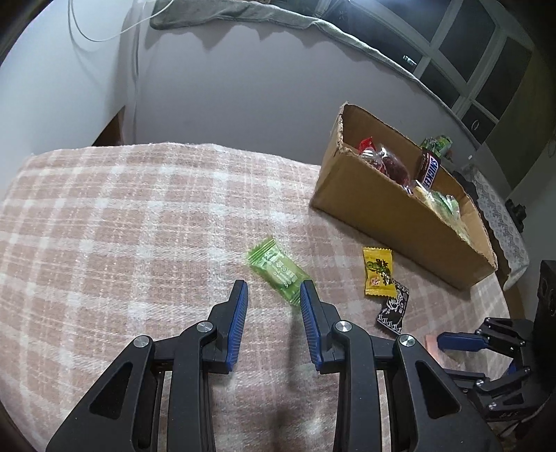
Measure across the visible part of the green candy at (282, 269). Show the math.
Actual span ≈ 2.3 cm
Edges: (268, 283), (292, 260)
Apparent span = √((292 - 268)² + (283 - 260)²) = 33 px
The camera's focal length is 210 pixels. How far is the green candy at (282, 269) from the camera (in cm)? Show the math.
Distance = focal length × actual span / apparent span = 210 × 2.3 / 33 = 14.6 cm
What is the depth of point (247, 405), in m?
0.087
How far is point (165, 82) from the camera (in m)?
0.415
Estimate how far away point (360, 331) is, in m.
0.073
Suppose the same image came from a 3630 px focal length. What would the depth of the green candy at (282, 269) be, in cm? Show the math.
Distance = focal length × actual span / apparent span = 3630 × 2.3 / 33 = 253.0 cm
